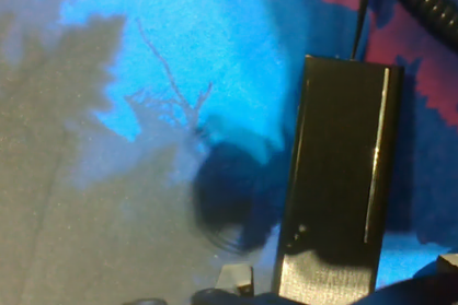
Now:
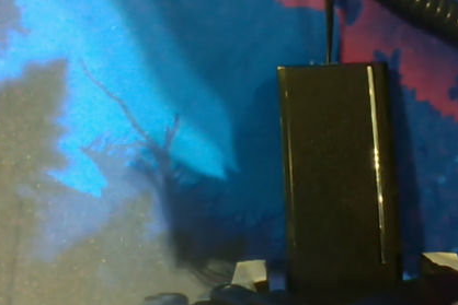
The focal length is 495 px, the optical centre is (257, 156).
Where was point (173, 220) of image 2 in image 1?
[192, 173]
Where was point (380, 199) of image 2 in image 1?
[372, 191]
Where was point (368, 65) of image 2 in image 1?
[387, 67]
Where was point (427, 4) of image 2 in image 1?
[451, 22]
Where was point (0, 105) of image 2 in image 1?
[63, 47]
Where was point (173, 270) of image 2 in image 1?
[185, 217]
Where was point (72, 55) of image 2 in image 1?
[131, 13]
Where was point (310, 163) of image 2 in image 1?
[318, 144]
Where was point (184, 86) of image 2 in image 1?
[222, 58]
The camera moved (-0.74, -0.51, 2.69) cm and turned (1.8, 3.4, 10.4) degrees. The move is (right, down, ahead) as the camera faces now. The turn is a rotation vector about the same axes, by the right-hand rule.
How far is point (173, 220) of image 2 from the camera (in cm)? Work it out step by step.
In image 1: (192, 173)
Lens distortion: small
Without the rotation = (192, 173) rotated by (-1.8, -3.4, -10.4) degrees = (167, 203)
Shift in y = 203 - 220 = -17 px
Pixels from centre = 203 - 156 = 47 px
Depth = (focal length · move down - pixels from centre · move ahead) / shift = (495 · (-0.51) - 47 · 2.69) / (-17) = (-252.45 - 126.43) / (-17) = -378.88 / (-17) = 22.3 cm
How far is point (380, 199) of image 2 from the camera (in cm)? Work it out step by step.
In image 1: (372, 191)
Lens distortion: small
Without the rotation = (372, 191) rotated by (-1.8, -3.4, -10.4) degrees = (348, 188)
Shift in x = 348 - 380 = -32 px
Pixels from centre = 348 - 257 = 91 px
Depth = (focal length · move right - pixels from centre · move ahead) / shift = (495 · (-0.74) - 91 · 2.69) / (-32) = (-366.3 - 244.79) / (-32) = -611.09 / (-32) = 19.1 cm
